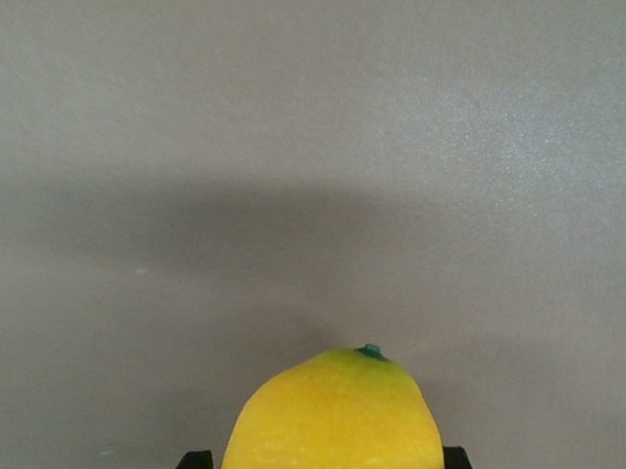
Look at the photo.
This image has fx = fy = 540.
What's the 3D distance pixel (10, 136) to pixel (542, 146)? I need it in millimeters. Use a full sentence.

The direct distance between pixel (10, 136) and pixel (542, 146) works out to 201 mm.

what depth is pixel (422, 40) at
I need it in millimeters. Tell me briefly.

Along the camera's viewing axis, pixel (422, 40) is 192 mm out.

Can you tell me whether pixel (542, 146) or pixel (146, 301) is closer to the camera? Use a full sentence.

When pixel (542, 146) and pixel (146, 301) are compared by distance to the camera, the closer is pixel (542, 146).

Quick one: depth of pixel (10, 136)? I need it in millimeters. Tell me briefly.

The range from the camera to pixel (10, 136) is 220 mm.

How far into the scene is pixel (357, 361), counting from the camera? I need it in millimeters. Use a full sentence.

From where the picture was taken, pixel (357, 361) is about 146 mm away.

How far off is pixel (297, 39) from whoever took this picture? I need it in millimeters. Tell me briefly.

Pixel (297, 39) appears at a camera distance of 199 mm.

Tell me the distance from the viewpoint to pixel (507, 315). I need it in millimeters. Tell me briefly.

Measured from the camera, pixel (507, 315) is 196 mm away.

